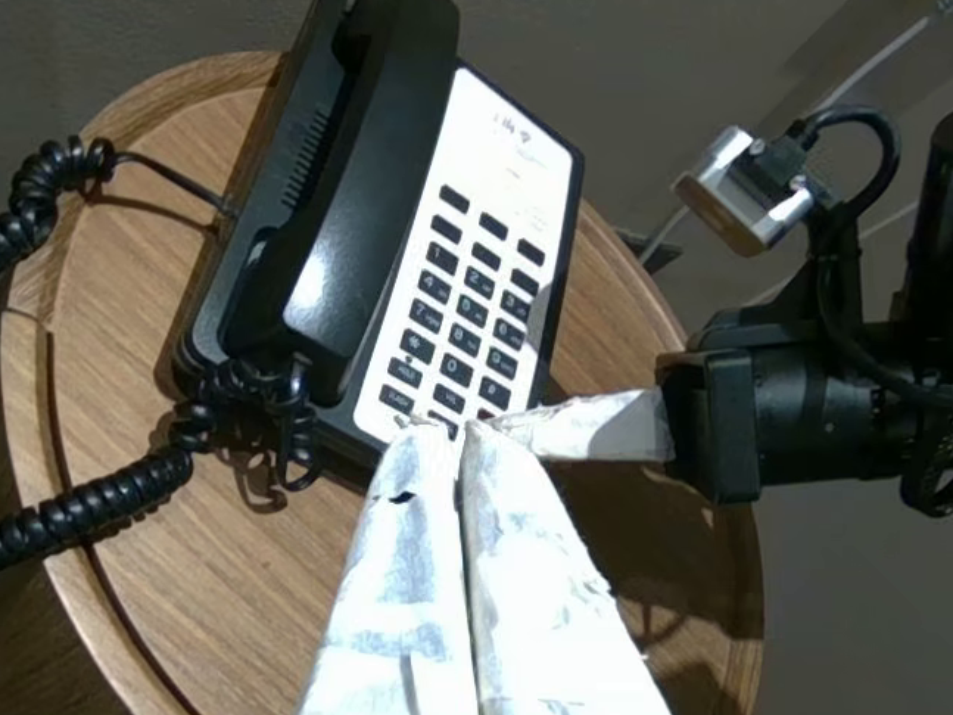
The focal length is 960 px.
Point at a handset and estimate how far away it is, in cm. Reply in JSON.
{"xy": [332, 249], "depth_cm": 35.6}
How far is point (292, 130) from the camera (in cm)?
39.3
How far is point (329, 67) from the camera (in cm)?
41.2
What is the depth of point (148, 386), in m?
0.37
